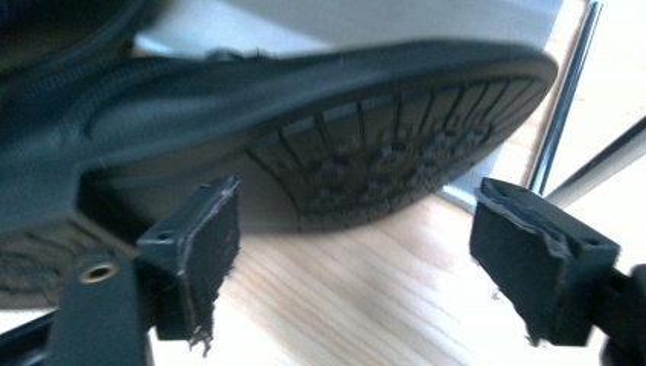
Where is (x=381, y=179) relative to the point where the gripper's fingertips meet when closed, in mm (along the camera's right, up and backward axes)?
(17, 8, -31)

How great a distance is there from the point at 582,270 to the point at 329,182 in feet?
0.279

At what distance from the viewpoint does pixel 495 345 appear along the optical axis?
164mm

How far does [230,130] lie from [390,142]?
0.190 ft

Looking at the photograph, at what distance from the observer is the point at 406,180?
0.155 meters

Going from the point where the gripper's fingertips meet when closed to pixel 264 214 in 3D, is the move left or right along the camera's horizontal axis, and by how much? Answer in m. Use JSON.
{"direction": "left", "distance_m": 0.034}

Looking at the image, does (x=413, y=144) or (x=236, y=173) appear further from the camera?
(x=413, y=144)

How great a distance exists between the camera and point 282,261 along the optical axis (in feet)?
0.600

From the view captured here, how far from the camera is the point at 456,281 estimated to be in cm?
17.8

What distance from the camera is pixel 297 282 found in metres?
0.177

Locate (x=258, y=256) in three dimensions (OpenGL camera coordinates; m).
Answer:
(-0.036, -0.041, -0.184)

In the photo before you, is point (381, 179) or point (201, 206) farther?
point (381, 179)

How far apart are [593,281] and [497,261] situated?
0.073 feet

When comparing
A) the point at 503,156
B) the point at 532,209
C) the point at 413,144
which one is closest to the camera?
the point at 532,209

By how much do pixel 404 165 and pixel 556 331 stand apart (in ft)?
0.273

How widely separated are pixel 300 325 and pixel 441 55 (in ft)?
0.452

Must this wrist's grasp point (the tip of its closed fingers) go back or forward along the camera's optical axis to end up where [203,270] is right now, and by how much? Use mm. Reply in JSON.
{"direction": "back", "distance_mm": 39}

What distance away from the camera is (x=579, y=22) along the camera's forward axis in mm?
283

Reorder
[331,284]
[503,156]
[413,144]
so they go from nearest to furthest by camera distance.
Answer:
[413,144] < [331,284] < [503,156]

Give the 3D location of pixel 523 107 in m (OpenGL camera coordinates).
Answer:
(0.095, 0.035, -0.155)

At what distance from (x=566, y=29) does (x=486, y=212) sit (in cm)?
28.6

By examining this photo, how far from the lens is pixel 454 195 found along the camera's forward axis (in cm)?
19.5

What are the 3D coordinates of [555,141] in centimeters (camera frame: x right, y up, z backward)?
(15.4, 2.8, -21.8)

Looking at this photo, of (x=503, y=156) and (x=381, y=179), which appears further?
(x=503, y=156)

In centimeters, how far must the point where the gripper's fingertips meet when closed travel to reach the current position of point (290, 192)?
3.0

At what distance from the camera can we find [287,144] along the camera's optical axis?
10.8cm

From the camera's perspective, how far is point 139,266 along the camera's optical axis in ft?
0.215
